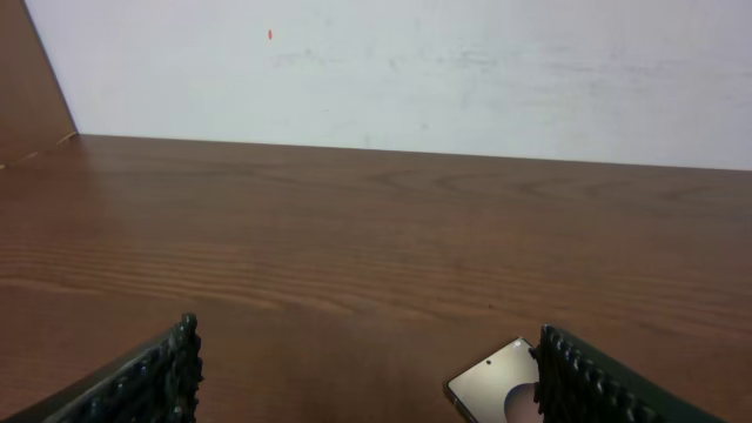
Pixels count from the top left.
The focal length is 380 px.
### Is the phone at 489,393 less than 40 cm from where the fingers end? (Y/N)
Y

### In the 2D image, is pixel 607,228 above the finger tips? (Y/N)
Y

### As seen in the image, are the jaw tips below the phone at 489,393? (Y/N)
N

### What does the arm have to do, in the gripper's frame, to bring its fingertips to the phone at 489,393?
right by 7.5 cm, down by 14.9 cm and forward by 10.5 cm

